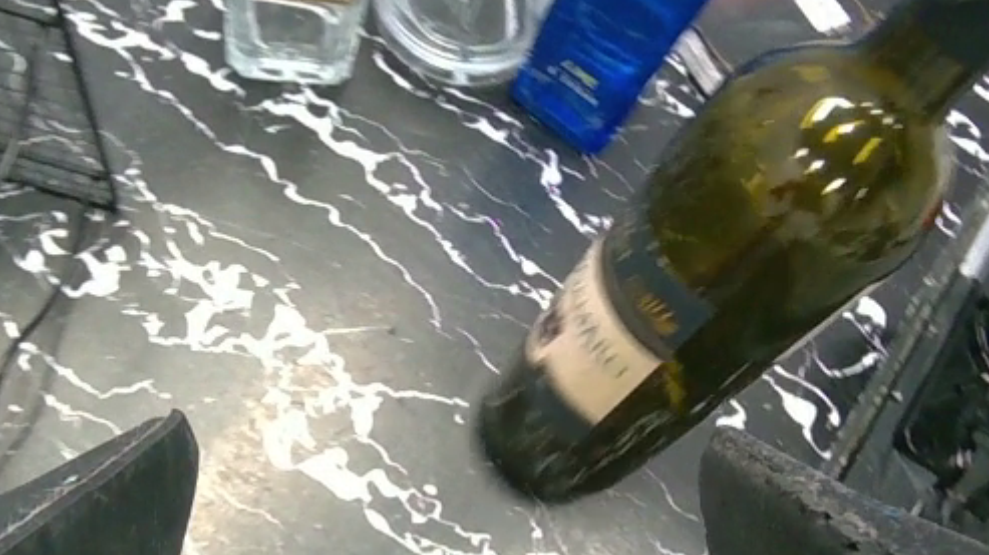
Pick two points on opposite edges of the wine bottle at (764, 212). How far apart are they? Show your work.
Actual size: about 6.9 cm
Edge pixels: (678, 134), (856, 296)
Size in the image = sqrt((856 - 678)^2 + (296 - 134)^2) = 241 px
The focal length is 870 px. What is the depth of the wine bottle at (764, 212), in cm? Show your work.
Distance = focal length * actual size / size in the image = 870 * 6.9 / 241 = 24.9 cm
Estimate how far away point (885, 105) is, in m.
0.219
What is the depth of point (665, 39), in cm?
38.1
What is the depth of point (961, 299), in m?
0.486
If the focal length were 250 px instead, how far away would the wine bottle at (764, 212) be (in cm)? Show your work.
Distance = focal length * actual size / size in the image = 250 * 6.9 / 241 = 7.2 cm
